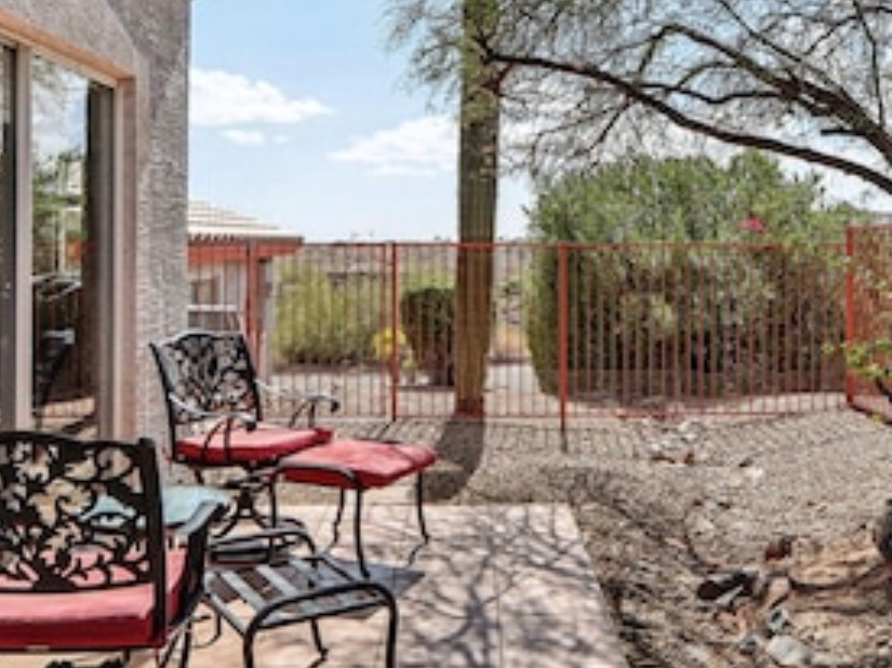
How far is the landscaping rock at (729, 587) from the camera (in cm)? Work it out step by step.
Opposite edges: (694, 591), (762, 581)
True size ≈ 34.0 cm
Size in the image = √((762 - 694)² + (591 - 581)²) = 69 px
Focal length ≈ 970 px
Distance from the camera = focal length × true size / size in the image = 970 × 34.0 / 69 = 478.0 cm
